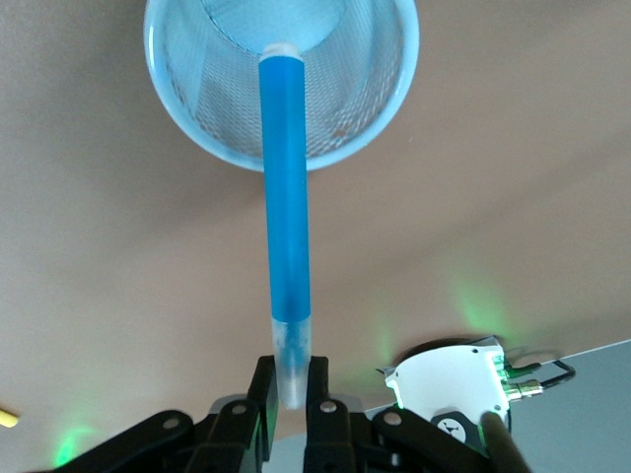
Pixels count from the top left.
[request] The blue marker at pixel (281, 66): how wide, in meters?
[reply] about 0.014 meters
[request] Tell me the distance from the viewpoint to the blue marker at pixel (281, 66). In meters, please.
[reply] about 0.116 meters
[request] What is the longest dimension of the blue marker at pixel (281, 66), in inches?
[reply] about 5.4 inches
